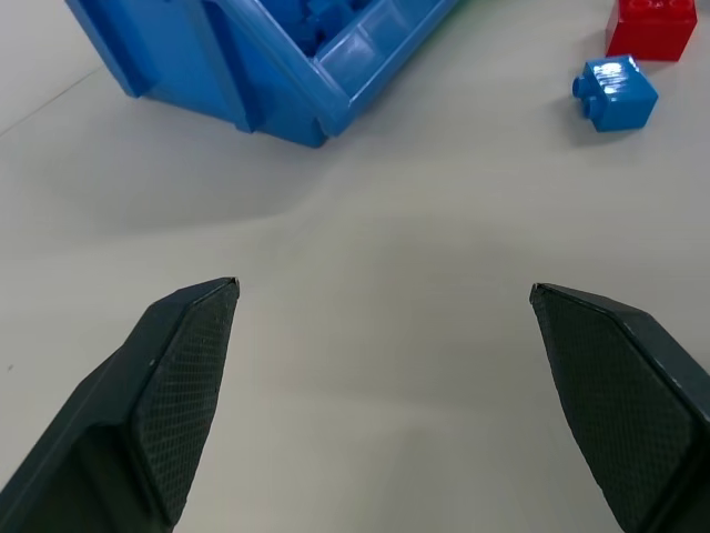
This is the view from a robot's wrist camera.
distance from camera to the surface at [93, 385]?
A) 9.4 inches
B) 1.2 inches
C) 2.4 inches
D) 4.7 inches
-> C
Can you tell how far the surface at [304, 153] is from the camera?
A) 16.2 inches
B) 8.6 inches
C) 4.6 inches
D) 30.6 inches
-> B
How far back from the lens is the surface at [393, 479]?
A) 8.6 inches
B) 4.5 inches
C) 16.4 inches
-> B
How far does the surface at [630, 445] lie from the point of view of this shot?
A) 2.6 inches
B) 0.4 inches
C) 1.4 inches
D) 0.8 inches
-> A
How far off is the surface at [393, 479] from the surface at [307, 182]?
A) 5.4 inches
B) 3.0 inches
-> A
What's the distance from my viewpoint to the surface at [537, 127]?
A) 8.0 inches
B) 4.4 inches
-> A
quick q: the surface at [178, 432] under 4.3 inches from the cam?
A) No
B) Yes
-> B
